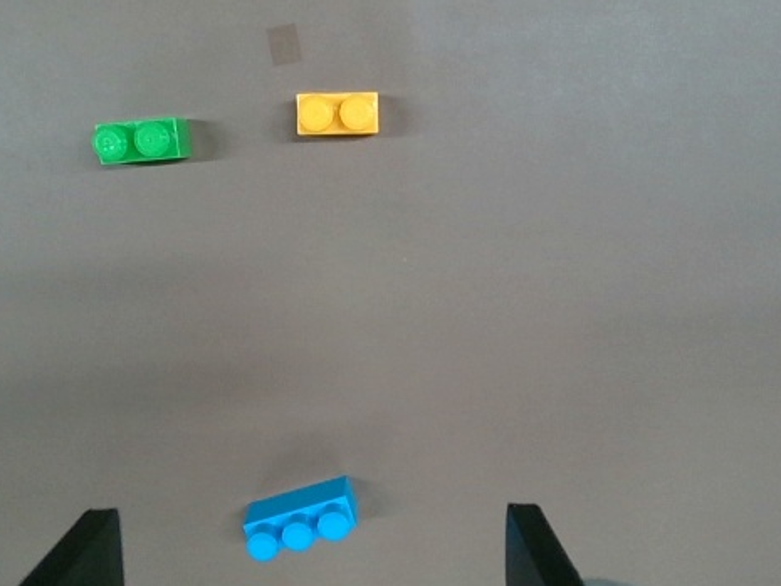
After the blue brick seen at (301, 519) and the green brick seen at (140, 140) trade places, the green brick seen at (140, 140) ends up on which side of where it started in the image, left or right?
A: right
B: left
A
Which of the blue brick seen at (301, 519) or the green brick seen at (140, 140) would come nearer the other if slid leftward in the camera's view?
A: the green brick
B: the blue brick
B
